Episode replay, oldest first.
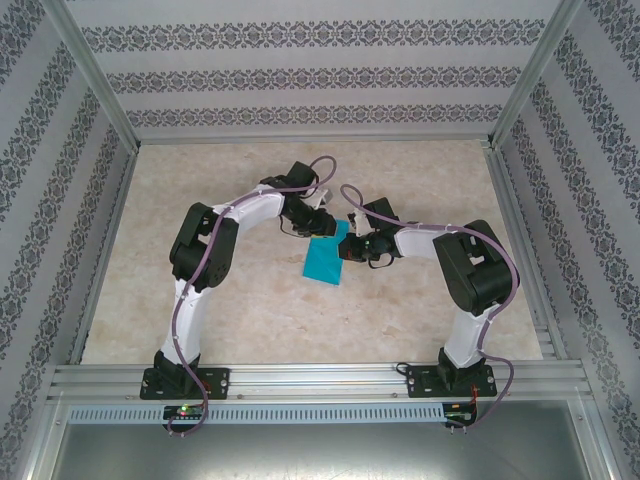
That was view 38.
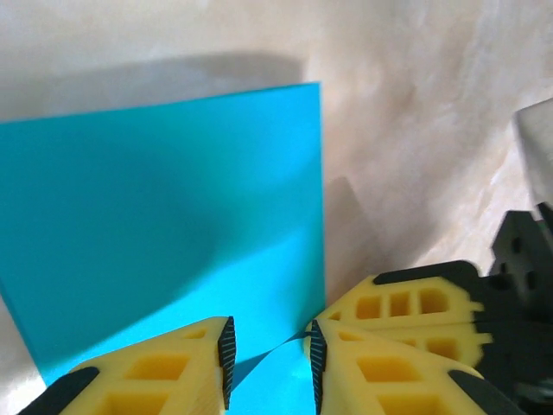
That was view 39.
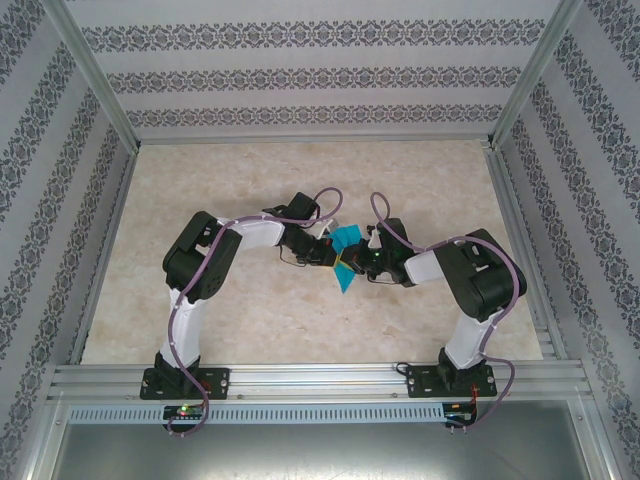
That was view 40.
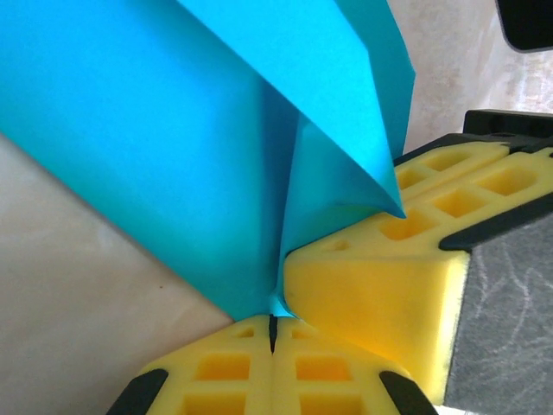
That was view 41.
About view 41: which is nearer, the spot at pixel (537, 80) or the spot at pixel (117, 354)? the spot at pixel (117, 354)
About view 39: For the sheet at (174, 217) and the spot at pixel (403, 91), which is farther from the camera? the spot at pixel (403, 91)
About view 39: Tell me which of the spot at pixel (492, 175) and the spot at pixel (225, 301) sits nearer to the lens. the spot at pixel (225, 301)
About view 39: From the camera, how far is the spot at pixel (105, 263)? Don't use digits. nine centimetres
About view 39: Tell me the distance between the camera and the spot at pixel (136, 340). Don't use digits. ten centimetres
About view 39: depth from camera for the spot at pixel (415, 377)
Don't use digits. six centimetres
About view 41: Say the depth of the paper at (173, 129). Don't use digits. seven centimetres
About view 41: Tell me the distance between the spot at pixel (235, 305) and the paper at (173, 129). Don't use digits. four centimetres
